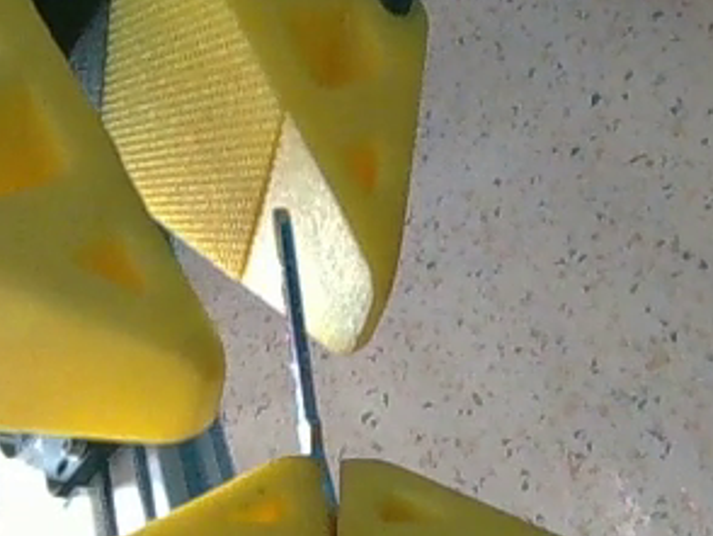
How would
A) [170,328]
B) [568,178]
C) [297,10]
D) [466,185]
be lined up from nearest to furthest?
[170,328]
[297,10]
[568,178]
[466,185]

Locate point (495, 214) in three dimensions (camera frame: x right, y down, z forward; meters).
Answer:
(0.042, -0.017, 0.291)

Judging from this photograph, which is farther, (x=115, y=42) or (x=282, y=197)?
(x=115, y=42)

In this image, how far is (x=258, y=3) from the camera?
0.103 meters

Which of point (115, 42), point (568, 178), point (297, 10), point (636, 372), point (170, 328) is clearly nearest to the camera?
point (170, 328)

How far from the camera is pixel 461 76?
1.032ft

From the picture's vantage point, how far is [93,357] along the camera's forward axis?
3.25 inches

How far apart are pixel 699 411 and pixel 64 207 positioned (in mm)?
186

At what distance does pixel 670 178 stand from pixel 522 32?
77mm

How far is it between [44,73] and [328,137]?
0.099 ft

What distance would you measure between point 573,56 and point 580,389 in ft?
0.320

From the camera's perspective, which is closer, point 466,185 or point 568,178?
point 568,178

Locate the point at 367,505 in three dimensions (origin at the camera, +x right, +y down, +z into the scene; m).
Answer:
(0.001, 0.020, 0.082)

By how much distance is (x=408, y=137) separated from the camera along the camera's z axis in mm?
105

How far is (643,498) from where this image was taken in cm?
23.7

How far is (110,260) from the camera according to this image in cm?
8.3

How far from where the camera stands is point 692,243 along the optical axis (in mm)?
240

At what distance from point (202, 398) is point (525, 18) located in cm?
24.1

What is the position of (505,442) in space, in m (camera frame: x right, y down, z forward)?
(0.041, 0.048, 0.272)

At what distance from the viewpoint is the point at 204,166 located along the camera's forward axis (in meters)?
0.119

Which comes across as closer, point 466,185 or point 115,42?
point 115,42

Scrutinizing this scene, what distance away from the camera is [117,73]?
0.426ft

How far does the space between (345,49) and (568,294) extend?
0.553ft
